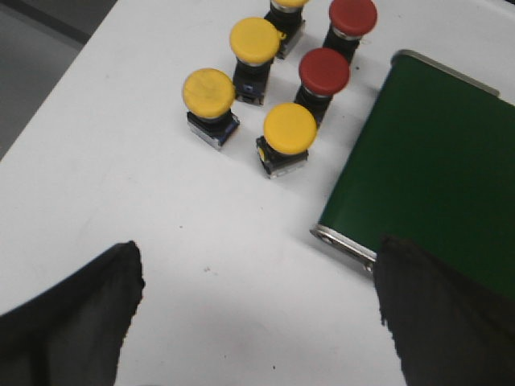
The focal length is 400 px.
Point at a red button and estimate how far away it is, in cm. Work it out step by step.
Pixel: (324, 71)
Edges: (299, 71), (349, 71)
Apparent span = 349 - 299 = 50 px
Physical span ~ 3.7 cm
Depth = focal length * physical span / apparent span = 400 * 3.7 / 50 = 29.6 cm
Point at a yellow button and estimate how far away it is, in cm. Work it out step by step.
Pixel: (290, 125)
Edges: (264, 128), (316, 128)
Apparent span = 316 - 264 = 52 px
Physical span ~ 3.7 cm
Depth = focal length * physical span / apparent span = 400 * 3.7 / 52 = 28.5 cm
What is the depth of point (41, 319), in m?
0.071
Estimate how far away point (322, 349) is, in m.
0.316
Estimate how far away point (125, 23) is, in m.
0.384
